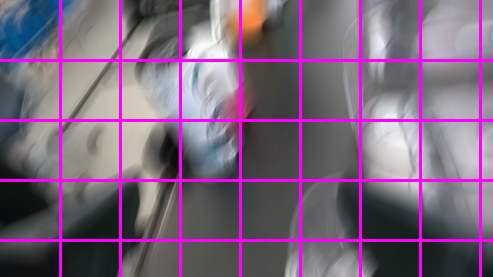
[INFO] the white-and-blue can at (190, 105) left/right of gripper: left
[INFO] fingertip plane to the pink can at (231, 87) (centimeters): 24.0
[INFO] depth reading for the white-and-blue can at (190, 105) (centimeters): 27.6
